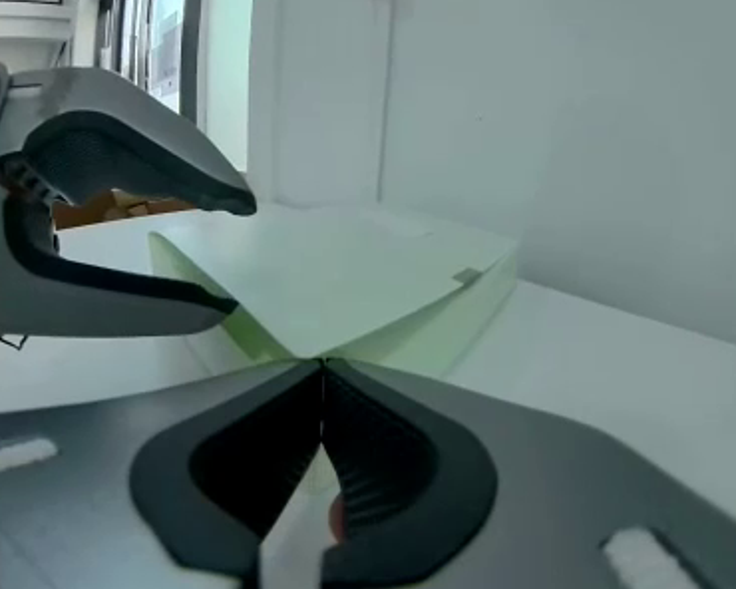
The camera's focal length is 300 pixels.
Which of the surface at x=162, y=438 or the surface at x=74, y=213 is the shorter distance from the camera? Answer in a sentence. Weighing the surface at x=162, y=438 against the surface at x=74, y=213 for camera distance, the nearer is the surface at x=162, y=438.
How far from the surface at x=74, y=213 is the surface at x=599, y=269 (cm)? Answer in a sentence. From the surface at x=599, y=269 to the surface at x=74, y=213 it is 119.6 centimetres.
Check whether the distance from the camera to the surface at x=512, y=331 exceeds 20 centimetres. yes
